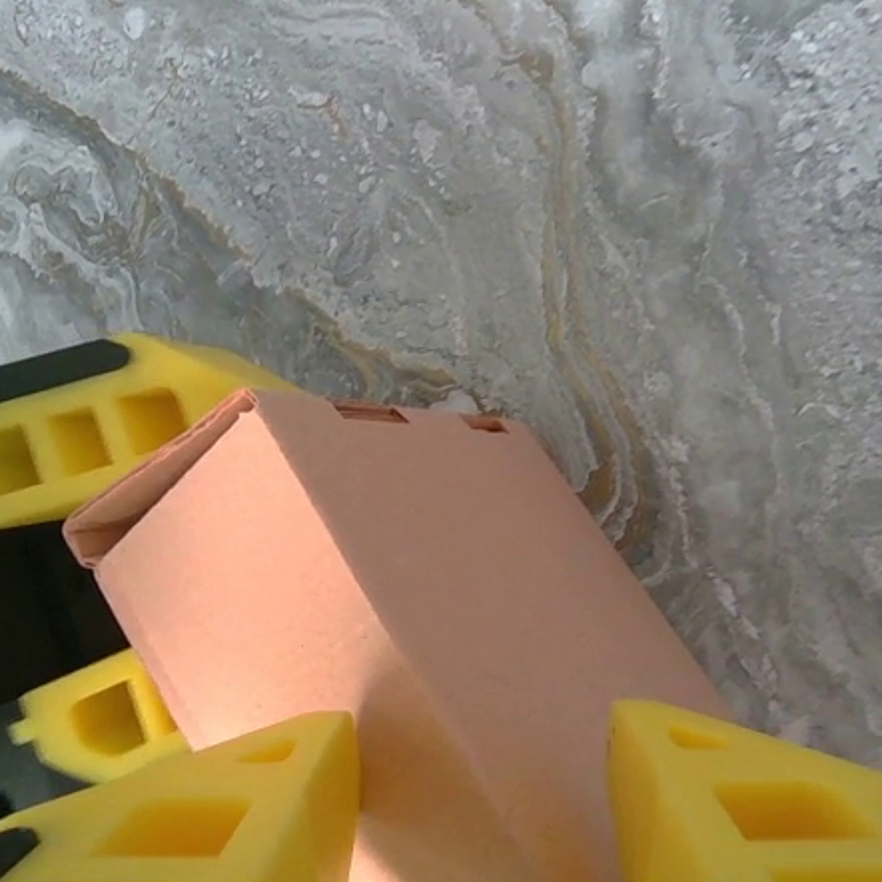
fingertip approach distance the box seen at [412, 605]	0.6 inches
